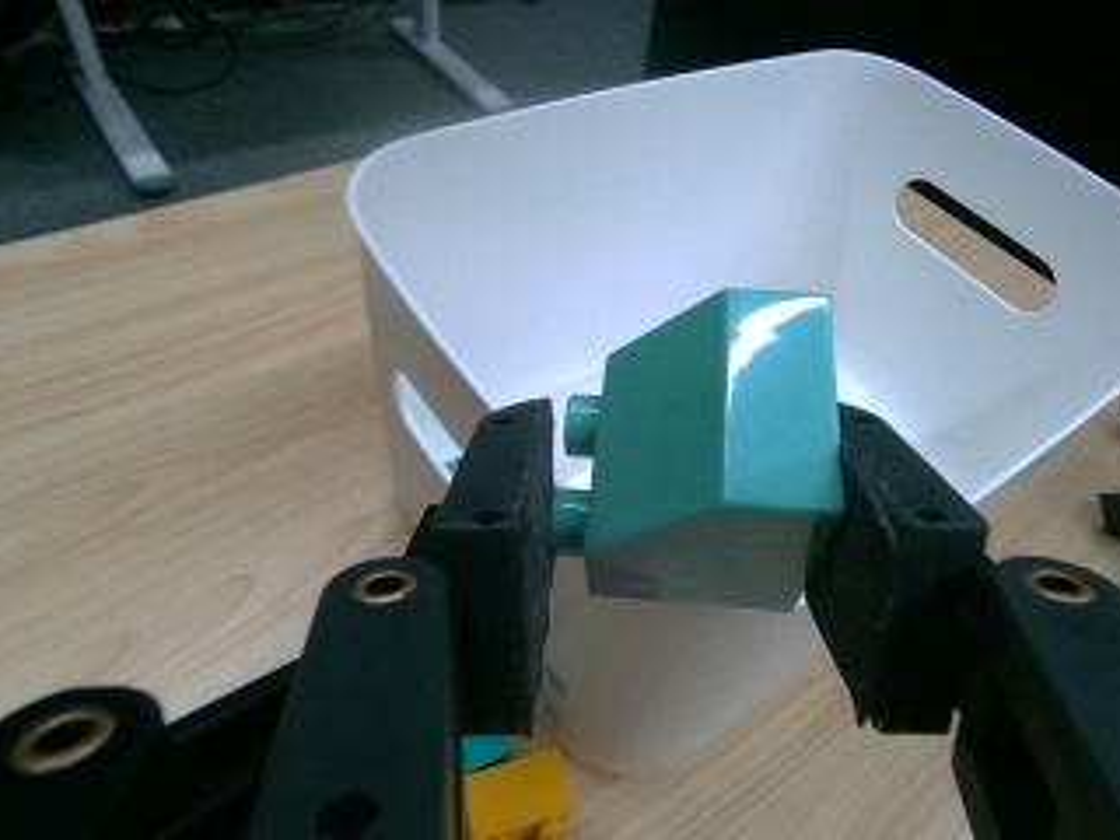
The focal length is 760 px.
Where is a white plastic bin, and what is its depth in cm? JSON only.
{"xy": [558, 218], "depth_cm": 28.9}
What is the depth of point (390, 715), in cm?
5.5
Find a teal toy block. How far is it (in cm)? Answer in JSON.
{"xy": [698, 523], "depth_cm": 8.9}
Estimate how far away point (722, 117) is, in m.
0.309
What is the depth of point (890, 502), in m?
0.078
